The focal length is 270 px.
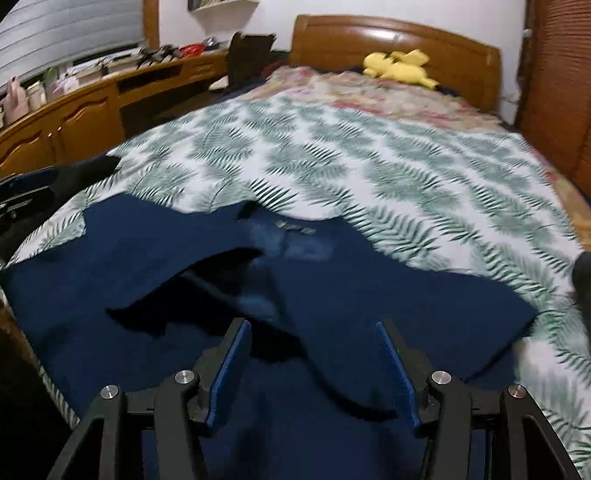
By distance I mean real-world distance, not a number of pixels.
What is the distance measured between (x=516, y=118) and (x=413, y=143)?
1.318m

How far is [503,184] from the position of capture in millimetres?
571

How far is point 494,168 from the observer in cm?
64.8

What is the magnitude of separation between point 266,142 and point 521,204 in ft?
2.284

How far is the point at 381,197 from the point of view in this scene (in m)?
0.503

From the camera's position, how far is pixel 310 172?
575mm

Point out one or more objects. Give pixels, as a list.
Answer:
- wooden desk (63, 119)

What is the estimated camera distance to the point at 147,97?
1.166 m

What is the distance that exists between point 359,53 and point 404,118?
76.8 cm

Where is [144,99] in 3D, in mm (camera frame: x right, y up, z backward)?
(-820, 762, -1150)

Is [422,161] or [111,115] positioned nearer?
[422,161]

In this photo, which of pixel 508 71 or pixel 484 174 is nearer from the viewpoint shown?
pixel 484 174

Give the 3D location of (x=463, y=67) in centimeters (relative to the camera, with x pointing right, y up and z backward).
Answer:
(103.5, 113.0, -121.9)

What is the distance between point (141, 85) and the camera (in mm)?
1145

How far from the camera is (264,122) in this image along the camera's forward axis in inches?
35.52

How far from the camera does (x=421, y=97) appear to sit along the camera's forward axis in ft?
4.136

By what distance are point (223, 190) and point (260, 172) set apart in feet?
0.324

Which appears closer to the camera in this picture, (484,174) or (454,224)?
(454,224)
